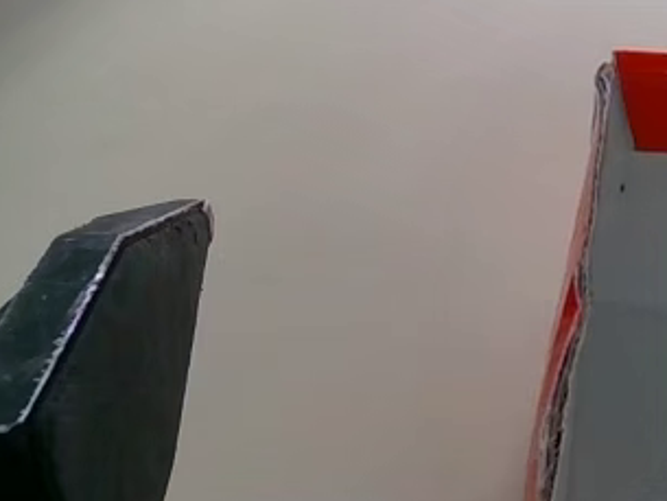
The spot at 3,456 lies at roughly 0.061 m from the camera.
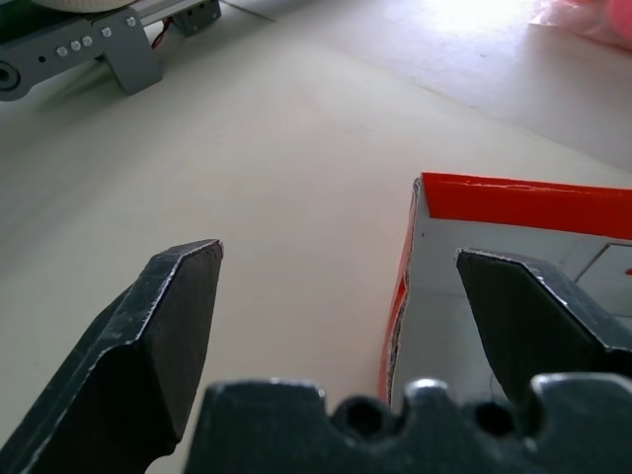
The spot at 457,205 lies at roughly 0.160 m from the camera.
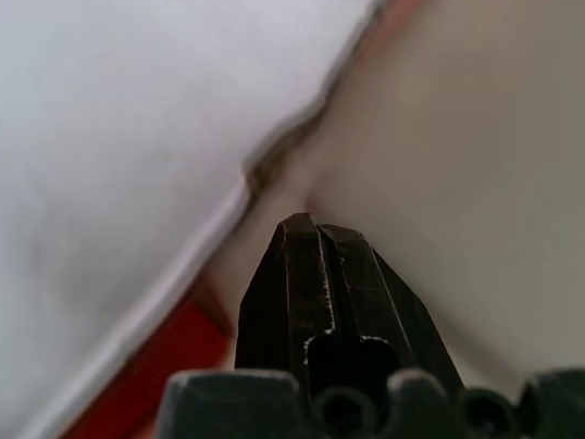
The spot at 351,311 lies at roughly 0.066 m from the camera.
